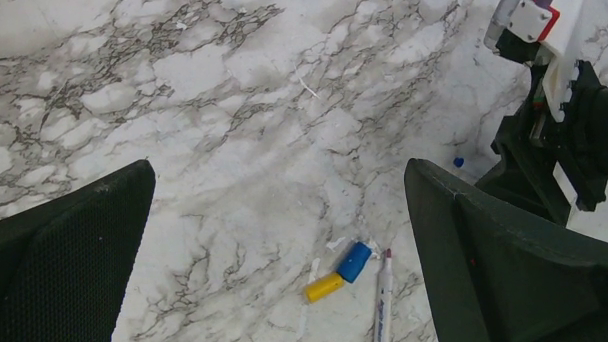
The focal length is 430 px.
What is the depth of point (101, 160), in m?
0.33
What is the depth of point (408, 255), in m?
0.37
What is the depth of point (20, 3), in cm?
33.8
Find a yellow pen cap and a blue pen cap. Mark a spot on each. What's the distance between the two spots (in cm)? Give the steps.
Yellow pen cap: at (324, 286), depth ≈ 33.9 cm
Blue pen cap: at (355, 261), depth ≈ 34.5 cm
Offset in the image plane ≈ 3.1 cm
Depth offset = 34.5 − 33.9 = 0.6 cm
Straight-line distance = √(offset in the image plane² + depth offset²) = √(3.1² + 0.6²) = 3.2 cm
